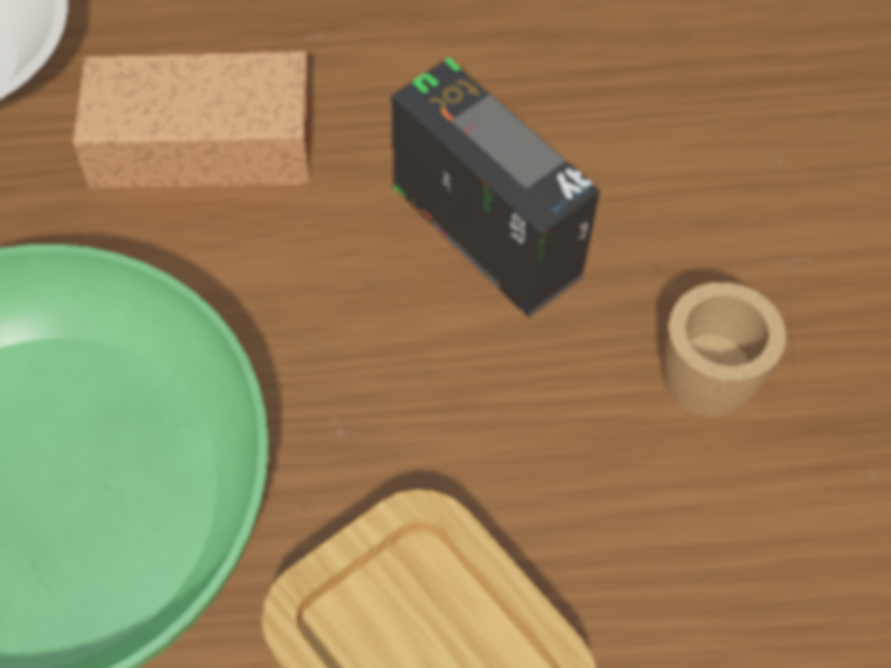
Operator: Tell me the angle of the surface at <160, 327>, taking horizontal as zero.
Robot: roughly 51 deg
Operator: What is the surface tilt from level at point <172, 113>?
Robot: roughly 0 deg
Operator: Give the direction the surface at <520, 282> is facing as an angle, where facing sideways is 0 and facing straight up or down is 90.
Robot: roughly 0 deg
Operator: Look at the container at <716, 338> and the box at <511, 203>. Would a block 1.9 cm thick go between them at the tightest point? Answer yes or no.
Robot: yes
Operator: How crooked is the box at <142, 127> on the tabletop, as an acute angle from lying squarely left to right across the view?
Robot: roughly 2 deg
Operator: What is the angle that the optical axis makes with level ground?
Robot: roughly 59 deg
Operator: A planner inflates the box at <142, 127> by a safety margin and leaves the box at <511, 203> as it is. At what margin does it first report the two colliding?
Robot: roughly 2.7 cm
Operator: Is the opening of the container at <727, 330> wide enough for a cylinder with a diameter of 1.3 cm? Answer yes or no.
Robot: yes
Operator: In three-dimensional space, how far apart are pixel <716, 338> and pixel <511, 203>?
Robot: roughly 7.6 cm
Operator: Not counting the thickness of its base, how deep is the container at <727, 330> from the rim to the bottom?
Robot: roughly 2.0 cm
